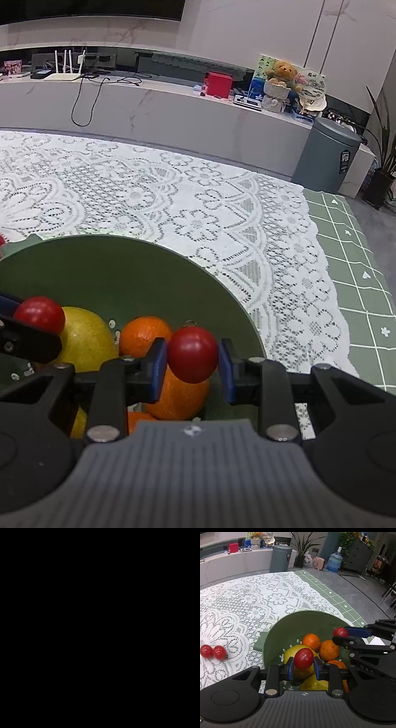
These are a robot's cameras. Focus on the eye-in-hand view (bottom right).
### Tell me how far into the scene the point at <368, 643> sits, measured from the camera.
About 32.6 cm from the camera.

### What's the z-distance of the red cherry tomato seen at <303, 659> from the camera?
Roughly 13.8 cm.

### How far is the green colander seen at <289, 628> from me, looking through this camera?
The depth is 21.3 cm.

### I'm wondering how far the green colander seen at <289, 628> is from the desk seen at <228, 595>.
About 27.9 cm, straight-line.

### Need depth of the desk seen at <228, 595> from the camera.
Estimated at 32.6 cm.

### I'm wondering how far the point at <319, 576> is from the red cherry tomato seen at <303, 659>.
181.2 cm or so.

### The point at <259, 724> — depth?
Looks like 3.5 cm.

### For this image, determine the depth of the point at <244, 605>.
31.1 cm from the camera.

